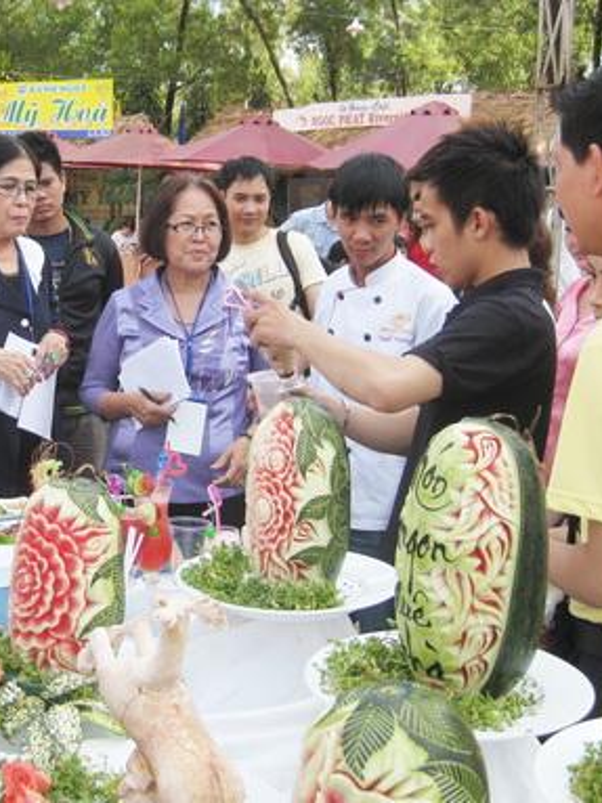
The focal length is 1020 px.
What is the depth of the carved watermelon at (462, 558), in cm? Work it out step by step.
Opposite edges: (470, 418), (470, 693)
Physical span ≈ 36.5 cm
Span in the image = 693 − 418 = 275 px
Depth = focal length × physical span / span in the image = 1020 × 36.5 / 275 = 135.4 cm
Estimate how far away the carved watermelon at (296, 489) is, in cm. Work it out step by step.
Opposite edges: (303, 398), (294, 579)
Physical span ≈ 32.2 cm
Span in the image = √((303 − 294)² + (579 − 398)²) = 181 px
Depth = focal length × physical span / span in the image = 1020 × 32.2 / 181 = 181.5 cm
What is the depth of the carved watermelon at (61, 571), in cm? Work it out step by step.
Opposite edges: (66, 477), (64, 667)
Physical span ≈ 31.4 cm
Span in the image = √((66 − 64)² + (667 − 477)²) = 190 px
Depth = focal length × physical span / span in the image = 1020 × 31.4 / 190 = 168.6 cm
